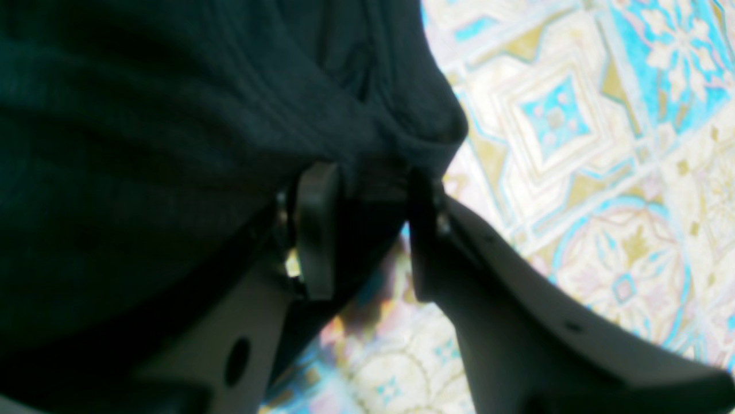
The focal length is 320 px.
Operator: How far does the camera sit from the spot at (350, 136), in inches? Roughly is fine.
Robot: In camera coordinates, the spot at (350, 136) has a depth of 4 in.
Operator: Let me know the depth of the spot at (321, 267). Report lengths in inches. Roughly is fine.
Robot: The estimated depth of the spot at (321, 267) from the camera is 4 in.
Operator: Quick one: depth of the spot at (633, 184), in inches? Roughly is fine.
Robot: The spot at (633, 184) sits 6 in from the camera.
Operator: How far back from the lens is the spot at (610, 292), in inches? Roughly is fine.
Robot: The camera sees the spot at (610, 292) at a depth of 6 in.
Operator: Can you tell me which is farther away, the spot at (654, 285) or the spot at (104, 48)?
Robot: Of the spot at (654, 285) and the spot at (104, 48), the one sitting further away is the spot at (654, 285).
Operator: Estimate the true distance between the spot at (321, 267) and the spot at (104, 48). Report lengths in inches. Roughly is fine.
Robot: From the spot at (321, 267) to the spot at (104, 48) it is 4 in.
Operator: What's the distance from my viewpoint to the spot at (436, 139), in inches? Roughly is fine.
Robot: The z-distance from the camera to the spot at (436, 139) is 4 in.
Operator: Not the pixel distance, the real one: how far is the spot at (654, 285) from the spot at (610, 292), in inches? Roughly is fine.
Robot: The vector from the spot at (654, 285) to the spot at (610, 292) has a length of 1 in.
